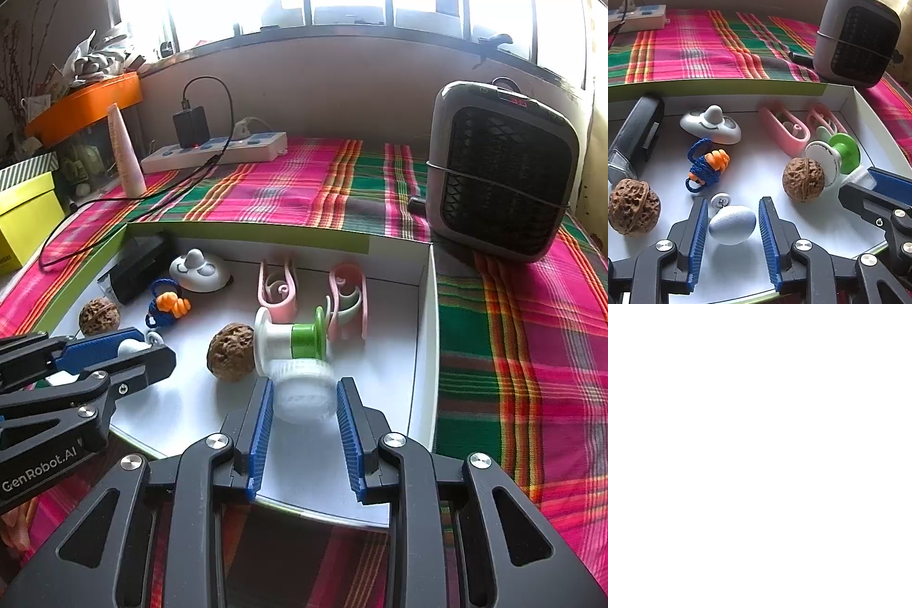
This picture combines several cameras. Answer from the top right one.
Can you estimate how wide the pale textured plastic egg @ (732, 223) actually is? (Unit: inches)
Around 0.9 inches.

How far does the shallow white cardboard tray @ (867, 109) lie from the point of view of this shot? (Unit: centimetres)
Around 17.8 centimetres.

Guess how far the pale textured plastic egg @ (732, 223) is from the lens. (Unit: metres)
Around 0.102 metres.

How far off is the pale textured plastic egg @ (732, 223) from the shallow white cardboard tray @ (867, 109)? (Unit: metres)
Around 0.167 metres.

